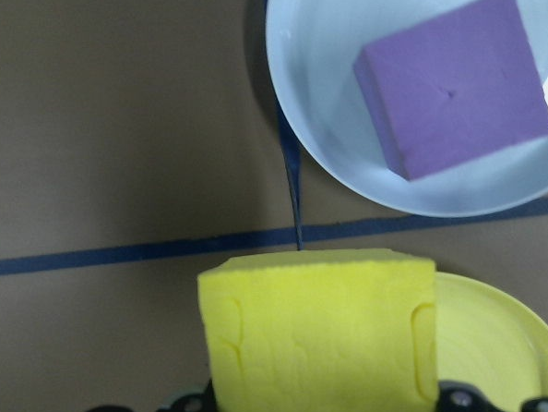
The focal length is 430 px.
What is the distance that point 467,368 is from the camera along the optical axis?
0.819ft

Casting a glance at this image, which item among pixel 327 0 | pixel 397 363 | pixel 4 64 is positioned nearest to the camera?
pixel 397 363

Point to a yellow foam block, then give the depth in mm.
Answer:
(318, 342), 115 mm

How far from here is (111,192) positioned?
257mm

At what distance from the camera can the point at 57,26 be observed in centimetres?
24.4

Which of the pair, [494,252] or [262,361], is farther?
[494,252]

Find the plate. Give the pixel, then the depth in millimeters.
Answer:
[503,336], 243 millimeters

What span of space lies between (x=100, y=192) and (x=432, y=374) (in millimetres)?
213

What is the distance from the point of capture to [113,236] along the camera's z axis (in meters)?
0.26

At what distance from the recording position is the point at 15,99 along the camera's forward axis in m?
0.25

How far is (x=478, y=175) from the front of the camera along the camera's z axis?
23.0 cm

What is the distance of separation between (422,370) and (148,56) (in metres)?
0.21

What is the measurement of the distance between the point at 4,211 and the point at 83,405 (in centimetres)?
13.5

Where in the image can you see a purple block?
(457, 79)

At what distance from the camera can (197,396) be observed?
11.4 cm

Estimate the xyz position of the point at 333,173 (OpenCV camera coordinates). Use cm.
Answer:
(3.1, -1.7, 22.5)

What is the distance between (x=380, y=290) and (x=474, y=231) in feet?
0.50

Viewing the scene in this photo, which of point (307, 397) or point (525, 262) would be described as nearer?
point (307, 397)

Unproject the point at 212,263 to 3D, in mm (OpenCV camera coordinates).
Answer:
(-37, 35, 257)

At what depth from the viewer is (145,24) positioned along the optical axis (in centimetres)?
24.0
